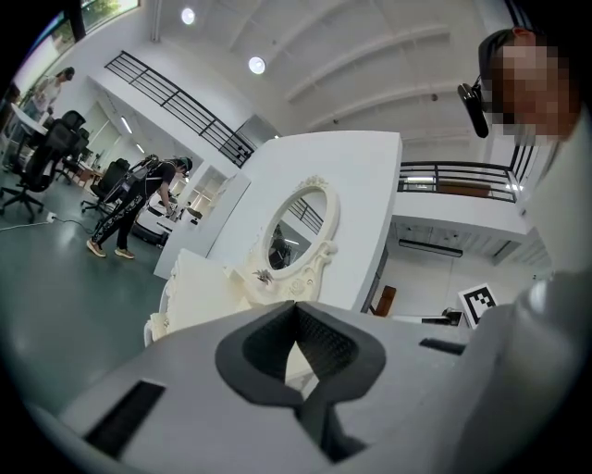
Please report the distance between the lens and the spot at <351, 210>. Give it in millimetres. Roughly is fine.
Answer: From the viewpoint of this photo, the spot at <351, 210> is 656 mm away.
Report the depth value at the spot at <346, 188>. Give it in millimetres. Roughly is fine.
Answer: The z-distance from the camera to the spot at <346, 188> is 748 mm.
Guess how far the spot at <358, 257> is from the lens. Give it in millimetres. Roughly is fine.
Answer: The spot at <358, 257> has a depth from the camera of 529 mm.
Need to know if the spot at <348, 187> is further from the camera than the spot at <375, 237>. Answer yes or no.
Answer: Yes.
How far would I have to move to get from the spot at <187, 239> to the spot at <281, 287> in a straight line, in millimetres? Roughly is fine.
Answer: The distance from the spot at <187, 239> to the spot at <281, 287> is 1708 mm.
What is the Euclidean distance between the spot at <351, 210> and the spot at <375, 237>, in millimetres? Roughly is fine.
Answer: The actual distance between the spot at <351, 210> and the spot at <375, 237> is close to 192 mm.
